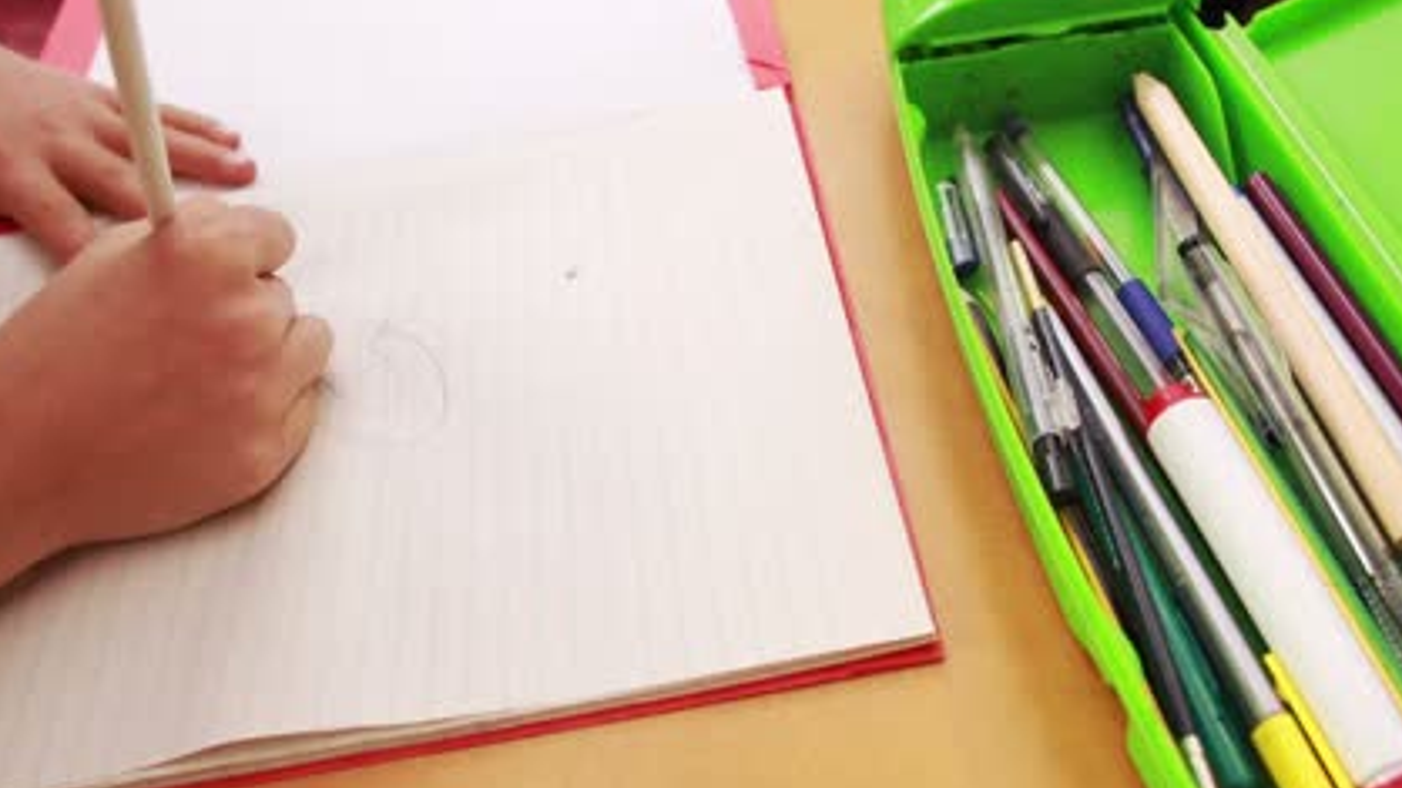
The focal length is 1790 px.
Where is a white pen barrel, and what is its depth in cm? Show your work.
Pixel: (1282, 588)
Endpoints: (1172, 407), (1393, 769)
Span in pixels = √((1393 − 1172)² + (769 − 407)²) = 424 px
Actual span ≈ 9.9 cm
Depth = focal length × actual span ÷ span in pixels = 1790 × 9.9 ÷ 424 = 41.8 cm
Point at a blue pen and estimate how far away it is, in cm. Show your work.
Pixel: (1101, 249)
Endpoints: (1011, 115), (1189, 377)
Span in pixels = √((1189 − 1011)² + (377 − 115)²) = 317 px
Actual span ≈ 8.3 cm
Depth = focal length × actual span ÷ span in pixels = 1790 × 8.3 ÷ 317 = 46.9 cm
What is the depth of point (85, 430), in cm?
46.2
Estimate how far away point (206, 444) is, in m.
0.462
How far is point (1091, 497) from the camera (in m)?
0.442
